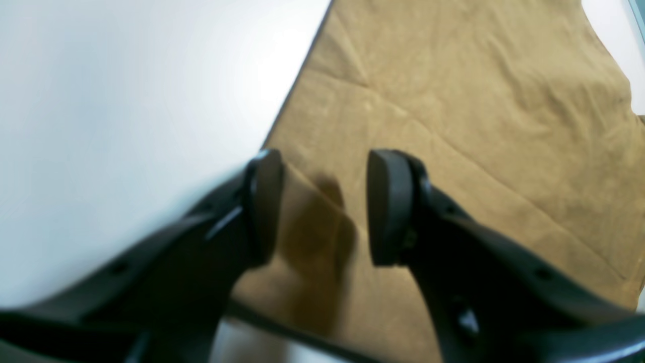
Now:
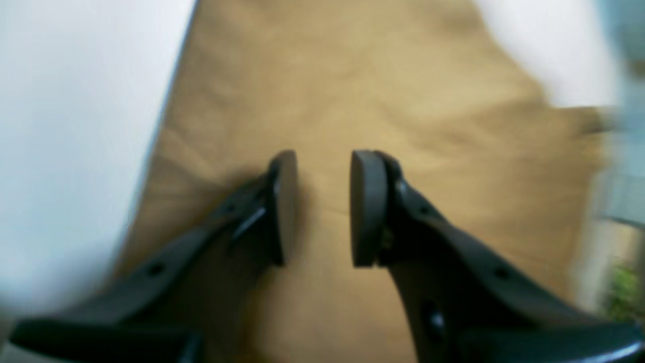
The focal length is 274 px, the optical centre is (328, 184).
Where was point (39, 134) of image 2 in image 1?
[187, 125]
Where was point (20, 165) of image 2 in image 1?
[168, 150]
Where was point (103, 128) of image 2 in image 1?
[234, 126]
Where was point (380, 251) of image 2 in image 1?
on the gripper
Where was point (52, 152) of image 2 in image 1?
[194, 141]
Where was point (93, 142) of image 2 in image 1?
[226, 137]
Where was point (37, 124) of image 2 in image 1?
[187, 117]
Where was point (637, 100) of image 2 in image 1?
out of view
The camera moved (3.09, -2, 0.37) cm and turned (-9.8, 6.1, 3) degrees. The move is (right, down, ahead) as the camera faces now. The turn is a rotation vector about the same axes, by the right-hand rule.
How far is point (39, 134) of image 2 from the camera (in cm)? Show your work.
Same point in image 1: (187, 125)
Lens distortion: small
Without the rotation = (187, 125) rotated by (9.8, -6.1, -3) degrees = (134, 77)
Shift in x = 134 - 39 = 95 px
Pixels from centre = 134 - 328 = -194 px
Depth = (focal length · move right - pixels from centre · move ahead) / shift = (274 · 3.09 - (-194) · 0.37) / 95 = (846.66 - (-71.78)) / 95 = 918.44 / 95 = 9.7 cm
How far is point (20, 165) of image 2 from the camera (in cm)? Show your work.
Same point in image 1: (168, 150)
Lens distortion: too large to triangulate
Depth ≈ 8.9 cm
